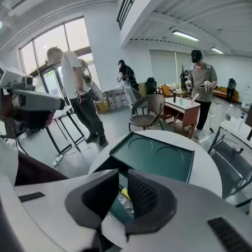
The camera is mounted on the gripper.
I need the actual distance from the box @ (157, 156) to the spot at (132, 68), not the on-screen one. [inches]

158.4 in

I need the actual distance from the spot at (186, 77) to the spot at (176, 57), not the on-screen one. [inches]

48.4 in

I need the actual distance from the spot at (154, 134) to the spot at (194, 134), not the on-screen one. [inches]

69.8 in

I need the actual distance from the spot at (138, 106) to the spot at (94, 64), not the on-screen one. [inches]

119.6 in

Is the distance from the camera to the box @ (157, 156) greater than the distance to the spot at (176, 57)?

No

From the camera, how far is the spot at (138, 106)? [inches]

54.4 in

